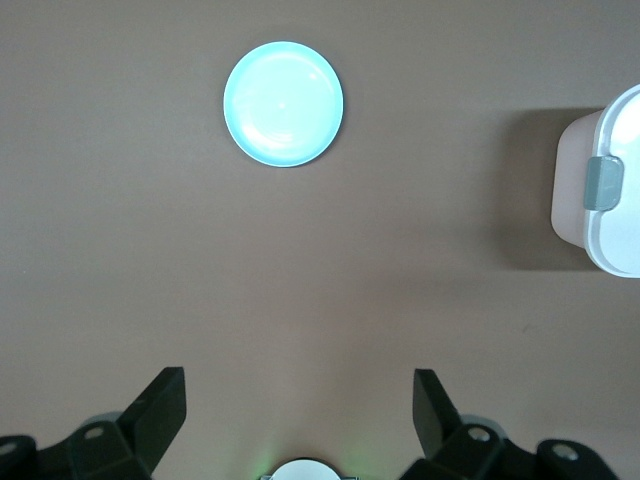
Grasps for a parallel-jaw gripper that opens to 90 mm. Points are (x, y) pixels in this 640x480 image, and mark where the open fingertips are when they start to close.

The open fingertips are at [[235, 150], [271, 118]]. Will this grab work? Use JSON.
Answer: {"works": true}

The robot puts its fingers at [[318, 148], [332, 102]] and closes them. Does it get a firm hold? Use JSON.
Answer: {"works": false, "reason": "too_narrow"}

